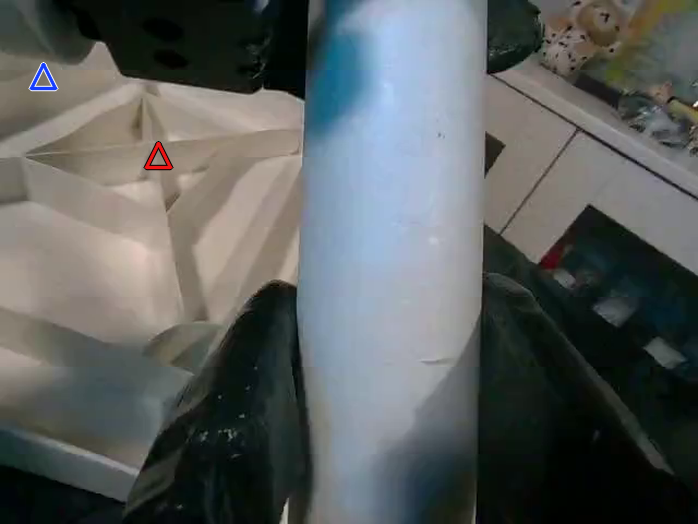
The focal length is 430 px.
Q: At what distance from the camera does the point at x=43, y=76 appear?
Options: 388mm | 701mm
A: 388mm
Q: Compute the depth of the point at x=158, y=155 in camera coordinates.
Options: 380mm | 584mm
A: 380mm
